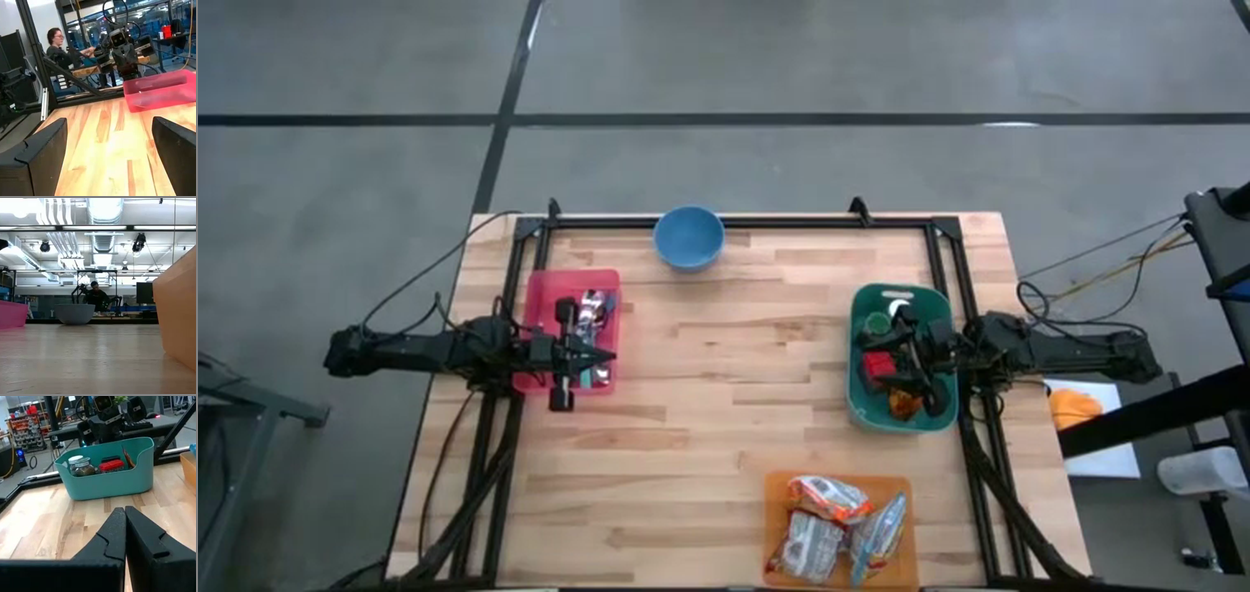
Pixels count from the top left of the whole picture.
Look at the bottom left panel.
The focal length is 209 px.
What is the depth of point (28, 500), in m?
0.674
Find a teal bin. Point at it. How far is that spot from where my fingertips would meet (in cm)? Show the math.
Where the fingertips would meet: at (123, 515), depth ≈ 11.0 cm
Teal bin: at (105, 480), depth ≈ 53.9 cm
Forward = object depth - fingertip depth = 53.9 - 11.0 = 42.9 cm
Right of the fingertips ≈ -0.6 cm
Down from the fingertips ≈ -1.6 cm
Straight-line distance = sqrt(forward^2 + right^2 + down^2) = sqrt(42.9^2 + (-0.6)^2 + (-1.6)^2) = 42.9 cm
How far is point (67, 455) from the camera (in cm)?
66.2
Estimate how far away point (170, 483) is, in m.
0.577
